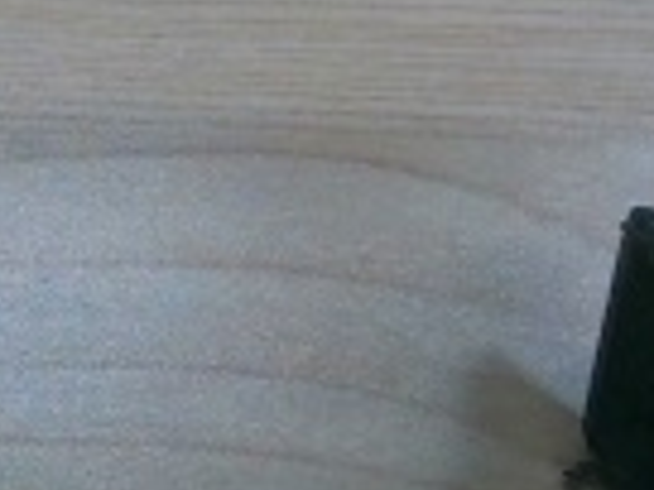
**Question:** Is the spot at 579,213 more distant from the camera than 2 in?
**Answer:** Yes.

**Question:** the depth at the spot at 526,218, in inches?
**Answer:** 4.7 in.

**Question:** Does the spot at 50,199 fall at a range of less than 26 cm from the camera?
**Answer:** Yes.

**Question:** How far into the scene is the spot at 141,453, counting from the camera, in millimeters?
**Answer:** 99 mm.

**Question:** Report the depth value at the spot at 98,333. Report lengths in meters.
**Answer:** 0.103 m.

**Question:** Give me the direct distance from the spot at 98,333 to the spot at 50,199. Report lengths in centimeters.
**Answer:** 1.6 cm.

